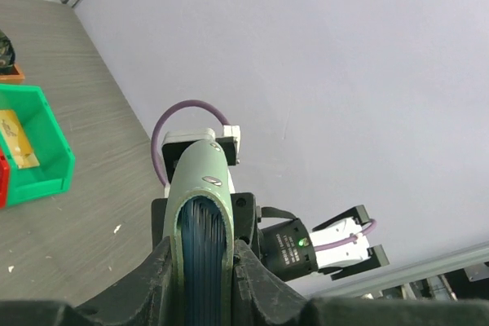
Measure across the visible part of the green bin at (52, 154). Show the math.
Real size ~ 18.4 cm
Edge pixels: (11, 85), (45, 196)
Size in pixels = sqrt((45 - 11)**2 + (196 - 85)**2) = 116 px
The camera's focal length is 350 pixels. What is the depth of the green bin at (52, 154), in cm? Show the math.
Depth = focal length * real size / size in pixels = 350 * 18.4 / 116 = 55.5 cm
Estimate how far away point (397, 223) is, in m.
0.814
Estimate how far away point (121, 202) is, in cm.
76.2
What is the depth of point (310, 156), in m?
0.837
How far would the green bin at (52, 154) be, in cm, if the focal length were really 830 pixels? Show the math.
Depth = focal length * real size / size in pixels = 830 * 18.4 / 116 = 131.7 cm
